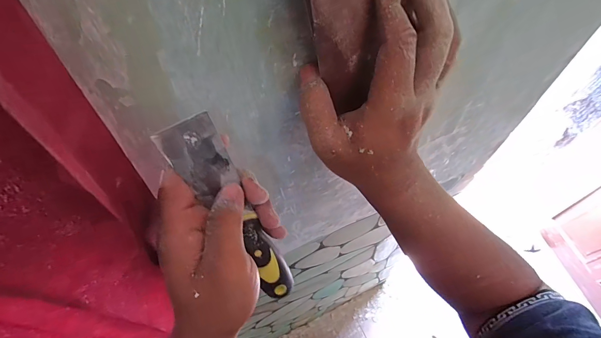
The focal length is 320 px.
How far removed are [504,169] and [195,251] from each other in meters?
1.855

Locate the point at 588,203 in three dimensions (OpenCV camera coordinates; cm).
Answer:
(122.9, 14.9, 138.1)

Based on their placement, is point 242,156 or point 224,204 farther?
point 242,156

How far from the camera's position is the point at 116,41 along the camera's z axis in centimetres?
17.1

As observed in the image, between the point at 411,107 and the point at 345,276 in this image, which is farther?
the point at 345,276

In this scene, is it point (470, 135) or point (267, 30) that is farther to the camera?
point (470, 135)

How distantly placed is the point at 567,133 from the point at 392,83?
157.4 centimetres

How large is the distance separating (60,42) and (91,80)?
0.025 meters

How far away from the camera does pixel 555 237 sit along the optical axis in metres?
1.518

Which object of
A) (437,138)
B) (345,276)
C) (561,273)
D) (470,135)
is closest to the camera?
(437,138)

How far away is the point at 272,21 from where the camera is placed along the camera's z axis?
0.661 ft

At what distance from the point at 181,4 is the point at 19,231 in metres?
0.147

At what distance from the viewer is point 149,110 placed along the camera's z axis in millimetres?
212

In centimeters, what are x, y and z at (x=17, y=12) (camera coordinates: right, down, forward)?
(-8.8, -4.8, 10.0)

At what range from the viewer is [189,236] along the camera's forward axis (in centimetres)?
20.4

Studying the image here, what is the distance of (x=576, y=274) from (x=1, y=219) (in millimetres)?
1959

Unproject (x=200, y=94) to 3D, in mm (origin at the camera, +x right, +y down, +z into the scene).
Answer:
(-68, -51, 220)

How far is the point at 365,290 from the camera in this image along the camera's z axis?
1.448 metres

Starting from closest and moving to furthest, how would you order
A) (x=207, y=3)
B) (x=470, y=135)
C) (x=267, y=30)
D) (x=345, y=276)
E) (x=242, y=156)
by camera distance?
(x=207, y=3), (x=267, y=30), (x=242, y=156), (x=470, y=135), (x=345, y=276)

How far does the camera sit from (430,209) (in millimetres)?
283

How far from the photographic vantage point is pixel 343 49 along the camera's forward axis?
20.6 centimetres

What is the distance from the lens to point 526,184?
1.592 meters

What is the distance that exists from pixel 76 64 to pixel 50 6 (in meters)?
0.031
